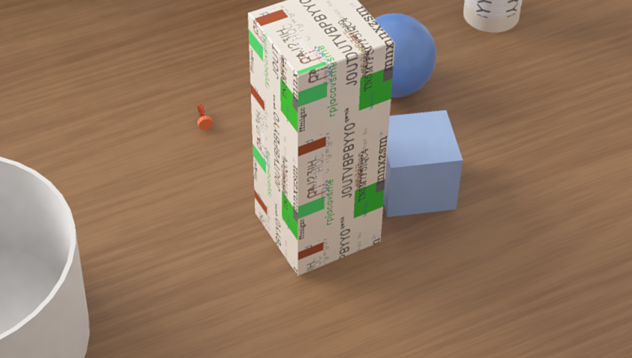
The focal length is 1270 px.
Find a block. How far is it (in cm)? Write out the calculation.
Location: (421, 164)
Edges: (416, 114), (426, 211)
Size in pixels = √((426 − 416)² + (211 − 114)²) = 98 px
Physical size ≈ 7.3 cm
Distance = focal length × physical size ÷ size in pixels = 1270 × 7.3 ÷ 98 = 94.6 cm
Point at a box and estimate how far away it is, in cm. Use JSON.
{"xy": [320, 127], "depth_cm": 80.6}
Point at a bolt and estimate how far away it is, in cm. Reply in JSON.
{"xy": [204, 118], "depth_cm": 99.6}
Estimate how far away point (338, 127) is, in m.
0.816
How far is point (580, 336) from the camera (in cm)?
87.0
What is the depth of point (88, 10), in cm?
110.5
